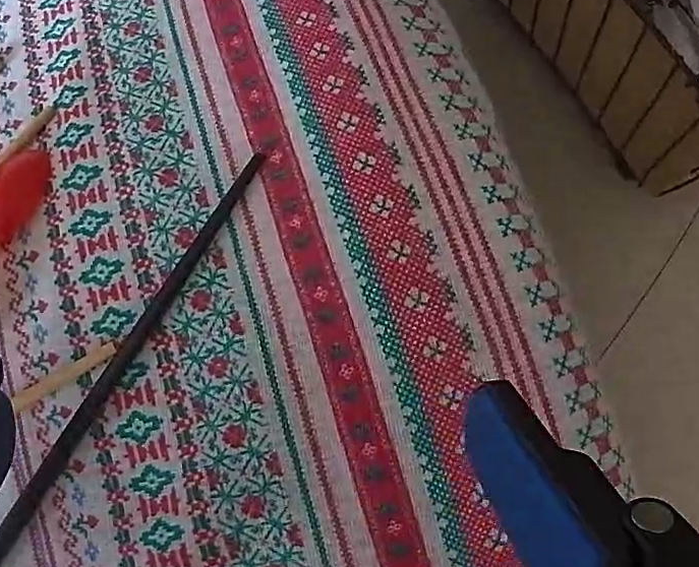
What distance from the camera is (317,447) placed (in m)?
0.176

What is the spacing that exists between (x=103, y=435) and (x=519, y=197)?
153mm

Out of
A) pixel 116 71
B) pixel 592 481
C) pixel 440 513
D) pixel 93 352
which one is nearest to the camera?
pixel 592 481

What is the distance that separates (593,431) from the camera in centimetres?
17.3

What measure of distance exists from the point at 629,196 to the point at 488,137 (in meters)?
0.357

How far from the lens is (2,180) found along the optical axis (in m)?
0.200

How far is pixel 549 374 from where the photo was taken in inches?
6.84

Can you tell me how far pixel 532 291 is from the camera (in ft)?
0.592

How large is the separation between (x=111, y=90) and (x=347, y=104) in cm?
8.9

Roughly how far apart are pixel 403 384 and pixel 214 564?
0.252 ft

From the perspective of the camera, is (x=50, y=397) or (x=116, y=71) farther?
(x=116, y=71)

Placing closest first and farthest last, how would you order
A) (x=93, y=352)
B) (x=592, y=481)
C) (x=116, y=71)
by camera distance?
(x=592, y=481) < (x=93, y=352) < (x=116, y=71)

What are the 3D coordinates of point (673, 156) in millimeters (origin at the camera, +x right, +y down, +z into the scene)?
(219, -77, 373)

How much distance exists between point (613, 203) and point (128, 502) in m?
0.449

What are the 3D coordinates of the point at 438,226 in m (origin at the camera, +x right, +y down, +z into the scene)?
(0.026, -0.016, 0.181)

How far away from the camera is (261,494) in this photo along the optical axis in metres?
0.174

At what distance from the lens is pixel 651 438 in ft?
1.538

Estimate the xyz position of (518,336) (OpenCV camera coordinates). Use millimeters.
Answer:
(49, 16, 176)

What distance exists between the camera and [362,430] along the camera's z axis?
0.174 m

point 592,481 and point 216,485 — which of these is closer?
point 592,481

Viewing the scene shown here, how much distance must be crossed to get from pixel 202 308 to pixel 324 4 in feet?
0.363

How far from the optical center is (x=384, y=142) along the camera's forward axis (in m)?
0.187

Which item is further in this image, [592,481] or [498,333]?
[498,333]
